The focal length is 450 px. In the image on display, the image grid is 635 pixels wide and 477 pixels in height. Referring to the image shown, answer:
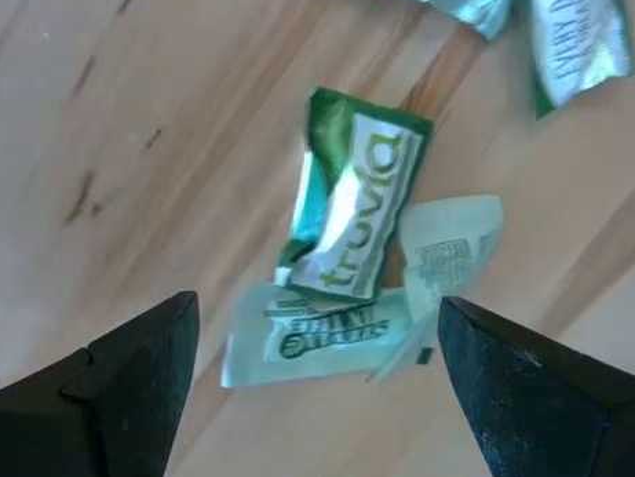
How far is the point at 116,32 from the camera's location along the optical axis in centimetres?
8.8

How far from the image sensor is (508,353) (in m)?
0.084

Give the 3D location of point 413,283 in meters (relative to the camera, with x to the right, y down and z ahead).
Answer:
(0.029, 0.014, 0.137)

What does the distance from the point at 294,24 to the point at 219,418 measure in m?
0.110

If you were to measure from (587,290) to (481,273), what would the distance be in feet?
0.180

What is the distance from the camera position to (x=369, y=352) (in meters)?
0.141

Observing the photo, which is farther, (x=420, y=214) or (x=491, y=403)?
(x=420, y=214)

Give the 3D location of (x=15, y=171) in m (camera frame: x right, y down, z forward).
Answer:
(-0.064, -0.014, 0.089)

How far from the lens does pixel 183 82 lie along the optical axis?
9.6 centimetres

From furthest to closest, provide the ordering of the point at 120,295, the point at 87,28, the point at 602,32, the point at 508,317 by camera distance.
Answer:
the point at 508,317 > the point at 602,32 > the point at 120,295 > the point at 87,28

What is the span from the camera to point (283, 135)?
0.109 meters

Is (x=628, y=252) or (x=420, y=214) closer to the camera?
(x=420, y=214)

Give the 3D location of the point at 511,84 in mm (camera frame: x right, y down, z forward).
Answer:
(54, -43, 129)

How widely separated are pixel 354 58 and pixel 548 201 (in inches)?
3.34

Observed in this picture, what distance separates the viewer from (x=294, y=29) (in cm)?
10.1

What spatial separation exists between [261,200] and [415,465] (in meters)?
0.127

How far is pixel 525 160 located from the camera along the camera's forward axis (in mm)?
141

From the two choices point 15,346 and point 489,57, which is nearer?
point 15,346

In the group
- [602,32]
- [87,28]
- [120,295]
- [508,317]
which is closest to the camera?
[87,28]

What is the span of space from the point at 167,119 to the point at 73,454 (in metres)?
0.069

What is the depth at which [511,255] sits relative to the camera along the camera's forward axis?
0.502 feet

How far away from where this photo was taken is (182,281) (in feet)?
0.368

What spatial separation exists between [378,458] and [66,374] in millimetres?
133
